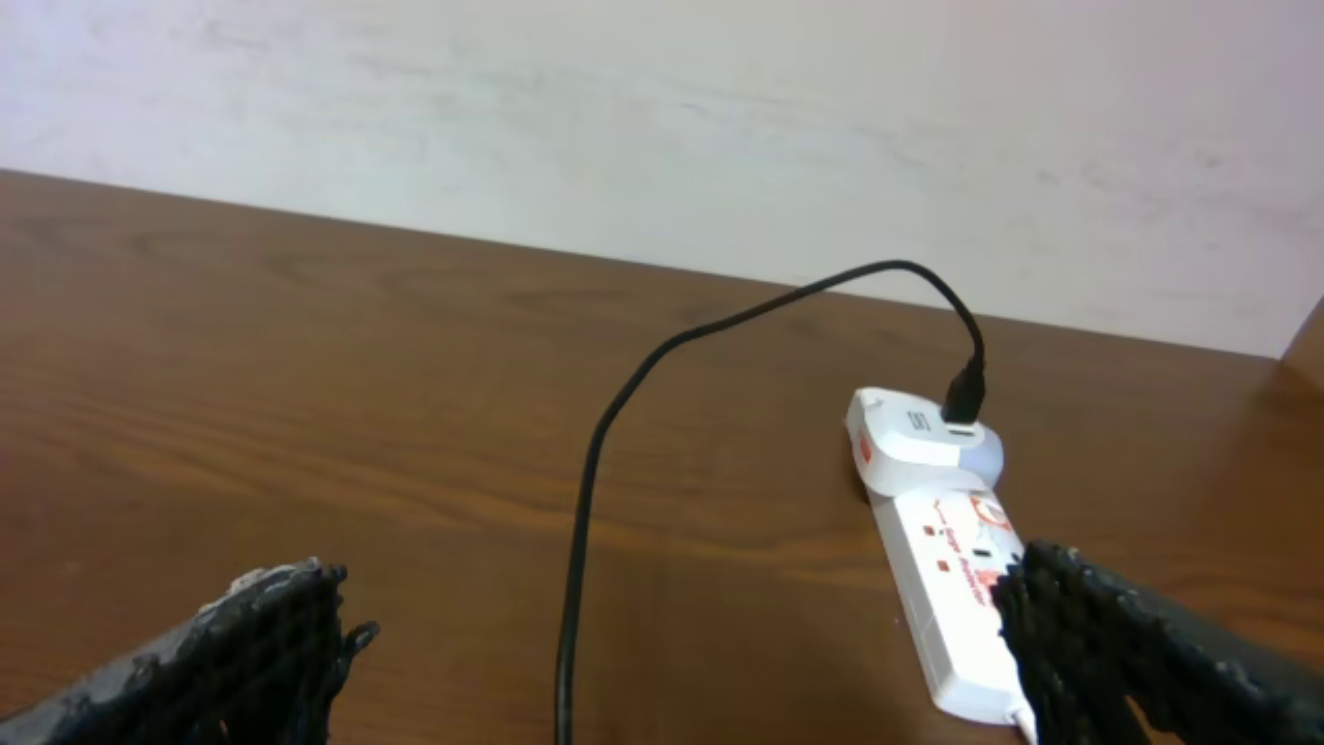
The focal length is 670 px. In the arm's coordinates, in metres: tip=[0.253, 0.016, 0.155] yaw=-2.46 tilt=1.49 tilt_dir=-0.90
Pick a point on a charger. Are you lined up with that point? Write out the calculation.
Charger: pixel (925, 458)
Going straight down, the gripper lands: below the picture
Error right in the picture ≈ 0.142 m
Error up in the picture ≈ 0.195 m
Picture right, in the arm's axes = (cos(yaw), sin(yaw)) = (cos(-2.46), sin(-2.46)) = (-0.777, -0.630)
Picture up, in the arm's axes = (-sin(yaw), cos(yaw)) = (0.630, -0.777)
Move = error right * picture right + error up * picture up = 0.142 * (-0.777, -0.630) + 0.195 * (0.630, -0.777) = (0.013, -0.241) m
Target = tip + move = (0.253, 0.016) + (0.013, -0.241) = (0.266, -0.225) m
Length of the move = sqrt(0.013^2 + (-0.241)^2) = 0.241 m
Lined up (within 0.02 m)? 0.241 >= 0.02, so no
